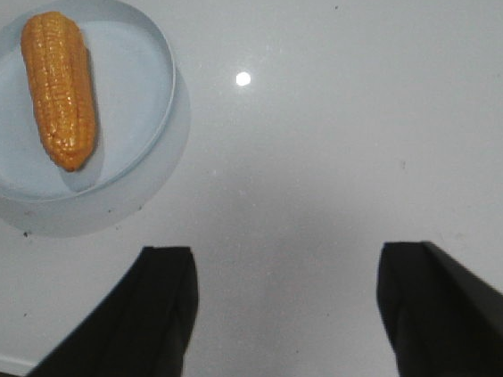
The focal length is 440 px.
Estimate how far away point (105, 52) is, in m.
0.39
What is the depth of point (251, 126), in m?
0.35
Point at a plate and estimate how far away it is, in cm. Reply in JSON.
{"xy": [132, 63], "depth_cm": 38.0}
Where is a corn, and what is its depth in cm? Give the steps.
Location: (54, 53)
Opposite edges: (46, 12), (77, 169)
Size in the image = sqrt((77 - 46)^2 + (169 - 12)^2) = 160 px
Real size: about 13.1 cm
Depth = focal length * real size / size in the image = 440 * 13.1 / 160 = 36.0 cm
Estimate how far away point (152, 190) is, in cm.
33.8
